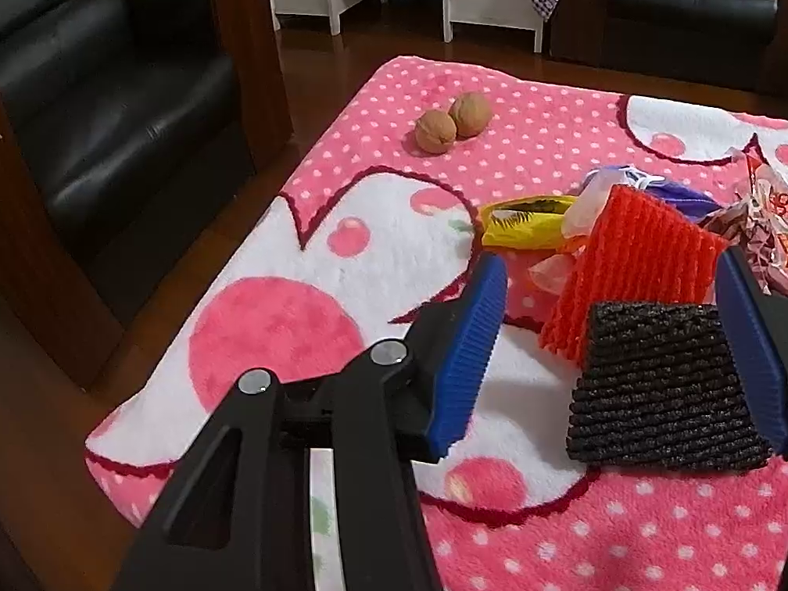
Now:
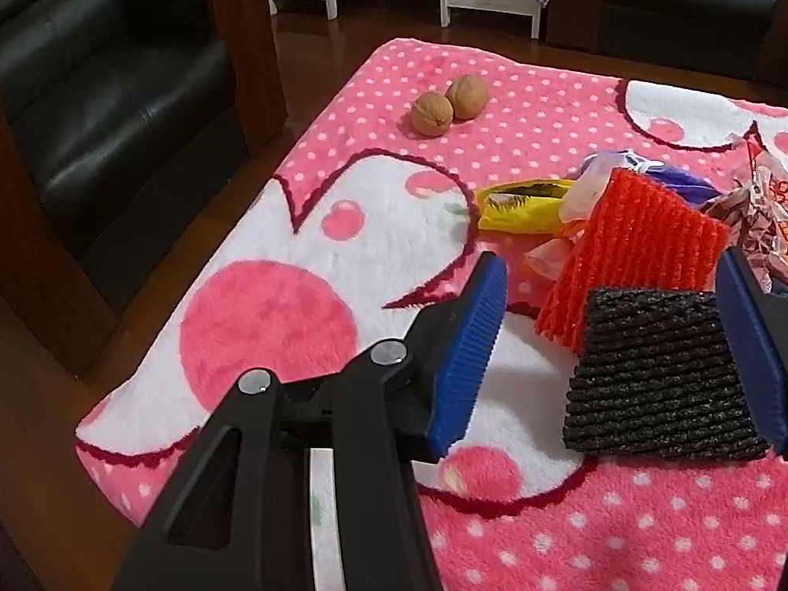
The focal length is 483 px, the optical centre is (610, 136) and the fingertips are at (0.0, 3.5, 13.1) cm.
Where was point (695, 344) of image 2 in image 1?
[695, 356]
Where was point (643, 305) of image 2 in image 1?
[644, 318]
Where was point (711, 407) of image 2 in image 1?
[712, 418]
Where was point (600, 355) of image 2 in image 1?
[603, 368]
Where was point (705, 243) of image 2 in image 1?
[704, 257]
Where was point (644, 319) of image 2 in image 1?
[645, 332]
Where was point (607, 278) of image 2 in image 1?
[609, 293]
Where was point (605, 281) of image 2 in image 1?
[607, 295]
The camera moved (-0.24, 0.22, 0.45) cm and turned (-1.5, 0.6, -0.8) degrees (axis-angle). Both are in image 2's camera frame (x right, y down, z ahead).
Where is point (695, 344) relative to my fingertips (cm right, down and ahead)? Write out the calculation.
Same point in image 1: (695, 356)
Lens distortion: too large to triangulate
Depth by eye ≈ 17.8 cm
Right of the camera ≈ 3.4 cm
Down from the camera ≈ 8.3 cm
Offset = (right, down, depth) - fingertips = (3.4, 8.3, 17.8) - (0.0, 3.5, 13.1) = (3.4, 4.8, 4.7) cm
Between the fingers? no
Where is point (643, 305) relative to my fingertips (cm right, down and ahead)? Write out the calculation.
Same point in image 1: (644, 318)
Lens distortion: small
With the camera's turn undone = (644, 318) rotated by (1.5, -0.6, 0.8) degrees = (636, 304)
Shift in x = 636 - 643 = -7 px, too small to triangulate
Depth by eye ≈ 17.4 cm
Right of the camera ≈ 1.3 cm
Down from the camera ≈ 6.4 cm
Offset = (right, down, depth) - fingertips = (1.3, 6.4, 17.4) - (0.0, 3.5, 13.1) = (1.3, 2.9, 4.3) cm
Between the fingers? no
